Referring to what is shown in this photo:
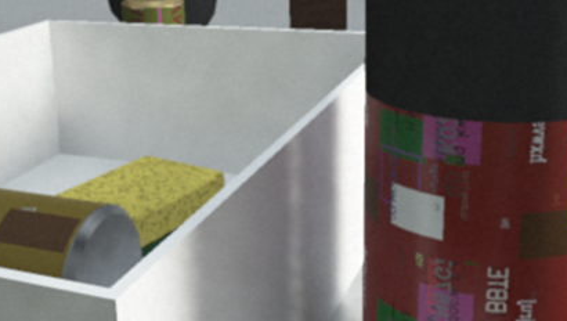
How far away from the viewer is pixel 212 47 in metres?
0.63

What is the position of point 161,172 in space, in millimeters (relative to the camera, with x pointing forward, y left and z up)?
(581, 86, -8)

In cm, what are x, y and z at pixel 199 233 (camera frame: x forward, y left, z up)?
(27.9, 2.8, -2.4)

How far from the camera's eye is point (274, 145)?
354 mm

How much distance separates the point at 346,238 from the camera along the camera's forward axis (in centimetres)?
47.5

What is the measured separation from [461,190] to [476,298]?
0.04m

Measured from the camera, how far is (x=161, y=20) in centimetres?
67.2

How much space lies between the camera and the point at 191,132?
2.168 ft

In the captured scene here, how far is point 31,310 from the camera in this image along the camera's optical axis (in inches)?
9.49

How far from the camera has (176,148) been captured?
67.0 centimetres

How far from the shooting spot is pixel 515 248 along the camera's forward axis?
0.28 metres

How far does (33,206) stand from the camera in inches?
15.98

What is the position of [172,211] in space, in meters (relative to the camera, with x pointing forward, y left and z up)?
(0.536, 0.072, -0.033)
